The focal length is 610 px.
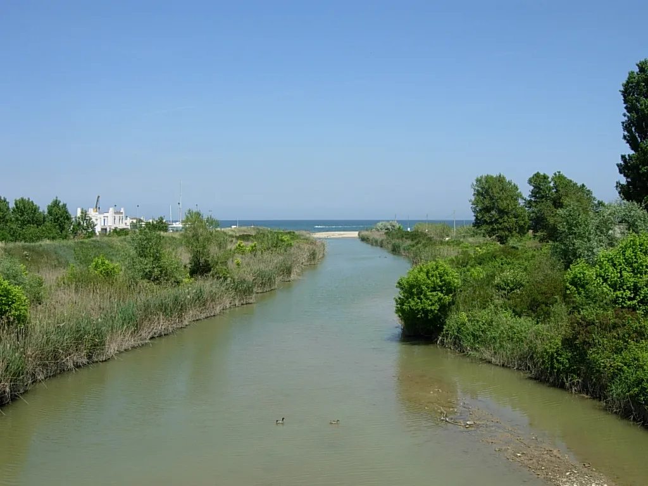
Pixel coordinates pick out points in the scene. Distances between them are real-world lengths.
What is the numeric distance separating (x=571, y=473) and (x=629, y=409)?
8.85 ft

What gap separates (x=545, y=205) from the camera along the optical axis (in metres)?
41.2

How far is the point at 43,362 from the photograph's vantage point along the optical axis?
13.5m

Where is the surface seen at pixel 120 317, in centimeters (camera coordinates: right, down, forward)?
(-561, 205, 1681)

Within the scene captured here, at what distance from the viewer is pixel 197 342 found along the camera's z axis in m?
18.7

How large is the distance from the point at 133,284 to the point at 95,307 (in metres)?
3.34

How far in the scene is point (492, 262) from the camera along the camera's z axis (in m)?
23.0

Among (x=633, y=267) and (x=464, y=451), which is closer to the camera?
(x=464, y=451)

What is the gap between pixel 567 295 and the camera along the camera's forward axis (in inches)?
610

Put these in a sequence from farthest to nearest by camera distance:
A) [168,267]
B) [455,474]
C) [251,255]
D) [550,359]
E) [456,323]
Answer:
1. [251,255]
2. [168,267]
3. [456,323]
4. [550,359]
5. [455,474]

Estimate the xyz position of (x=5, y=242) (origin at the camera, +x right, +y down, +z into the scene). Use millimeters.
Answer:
(-15380, -15, 29453)

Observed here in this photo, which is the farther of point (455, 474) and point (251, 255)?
point (251, 255)

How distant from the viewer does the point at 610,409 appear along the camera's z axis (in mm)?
11297

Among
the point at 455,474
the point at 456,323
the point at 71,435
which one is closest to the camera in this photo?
the point at 455,474

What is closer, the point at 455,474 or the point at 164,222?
the point at 455,474

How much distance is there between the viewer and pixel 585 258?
18.3 meters

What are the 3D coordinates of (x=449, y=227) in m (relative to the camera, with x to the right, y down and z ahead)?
(14.82, -1.83, 72.00)

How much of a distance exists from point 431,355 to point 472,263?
8.90 meters

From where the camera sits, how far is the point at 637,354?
34.7 ft

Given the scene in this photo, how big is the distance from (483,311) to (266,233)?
2692 centimetres

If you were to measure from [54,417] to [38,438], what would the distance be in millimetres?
1014

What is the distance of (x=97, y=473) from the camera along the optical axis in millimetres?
9266

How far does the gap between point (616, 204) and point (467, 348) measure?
359 inches
